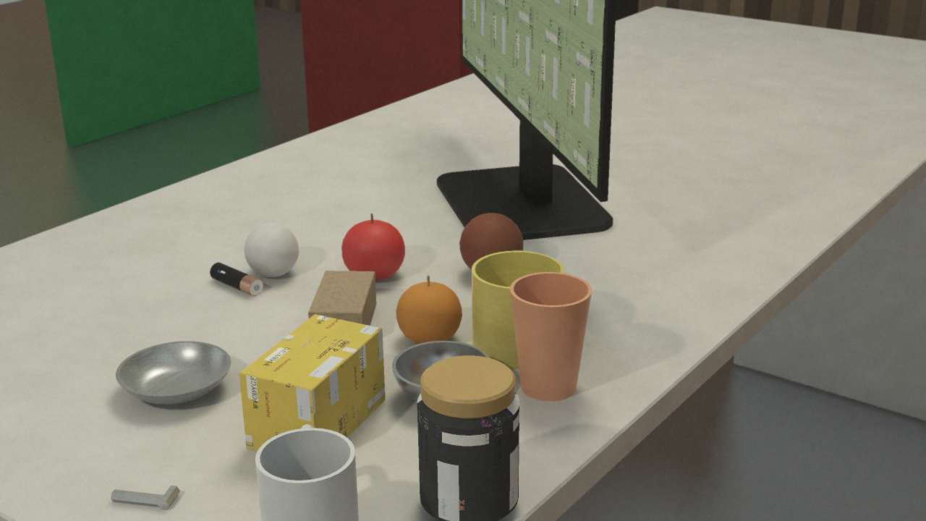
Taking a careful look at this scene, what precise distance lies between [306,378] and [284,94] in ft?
10.899

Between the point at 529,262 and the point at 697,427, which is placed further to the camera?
the point at 697,427

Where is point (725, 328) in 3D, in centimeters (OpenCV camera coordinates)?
(25.0, 6.5, 111.9)

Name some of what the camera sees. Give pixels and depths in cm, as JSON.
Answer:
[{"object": "box", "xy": [314, 380], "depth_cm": 89.6}, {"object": "cup", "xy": [550, 332], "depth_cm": 96.5}]

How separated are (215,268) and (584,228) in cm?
41.2

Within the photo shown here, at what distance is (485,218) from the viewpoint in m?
1.206

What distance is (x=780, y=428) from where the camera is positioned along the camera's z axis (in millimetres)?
2098

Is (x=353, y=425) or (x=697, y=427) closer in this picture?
(x=353, y=425)

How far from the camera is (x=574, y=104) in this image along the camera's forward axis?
1173mm

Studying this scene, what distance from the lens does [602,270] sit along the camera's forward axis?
1.246 metres

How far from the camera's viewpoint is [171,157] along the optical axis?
11.486ft

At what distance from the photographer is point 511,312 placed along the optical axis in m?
1.029

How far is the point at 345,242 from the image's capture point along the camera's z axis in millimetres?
1207

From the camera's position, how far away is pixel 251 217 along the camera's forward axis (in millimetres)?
1394

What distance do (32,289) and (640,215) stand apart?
0.680 m

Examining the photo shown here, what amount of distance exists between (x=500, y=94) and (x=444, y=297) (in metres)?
0.450

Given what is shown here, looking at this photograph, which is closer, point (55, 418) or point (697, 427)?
point (55, 418)

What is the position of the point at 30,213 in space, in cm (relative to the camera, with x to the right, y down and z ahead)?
(-113.7, -12.3, 309.2)
